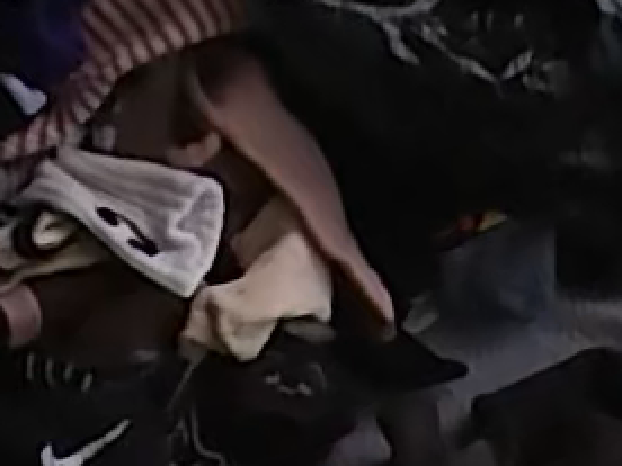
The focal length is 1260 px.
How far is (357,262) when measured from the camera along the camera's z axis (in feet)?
2.16

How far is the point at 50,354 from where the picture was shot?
657 mm

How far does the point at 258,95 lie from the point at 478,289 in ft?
0.55

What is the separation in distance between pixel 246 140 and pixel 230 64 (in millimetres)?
39

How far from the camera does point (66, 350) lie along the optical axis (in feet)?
2.16

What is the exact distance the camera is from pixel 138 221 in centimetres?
63.5

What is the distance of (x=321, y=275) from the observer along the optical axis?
2.098 feet

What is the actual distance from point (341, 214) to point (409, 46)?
0.339ft

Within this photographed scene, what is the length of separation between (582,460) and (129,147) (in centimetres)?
27.7

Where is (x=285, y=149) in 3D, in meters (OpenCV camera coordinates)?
(-0.013, -0.042, 0.647)

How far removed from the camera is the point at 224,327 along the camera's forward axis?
2.027 feet

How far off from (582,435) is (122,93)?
279mm

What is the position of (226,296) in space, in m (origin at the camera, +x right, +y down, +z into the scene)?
(-0.041, 0.031, 0.622)

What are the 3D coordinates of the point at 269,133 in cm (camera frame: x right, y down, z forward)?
(-2.1, -5.0, 64.5)

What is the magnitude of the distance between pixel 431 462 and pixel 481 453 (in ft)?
0.08

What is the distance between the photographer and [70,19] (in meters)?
0.63

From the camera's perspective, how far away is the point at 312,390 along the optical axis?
64.2cm

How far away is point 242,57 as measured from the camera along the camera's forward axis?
63.7cm
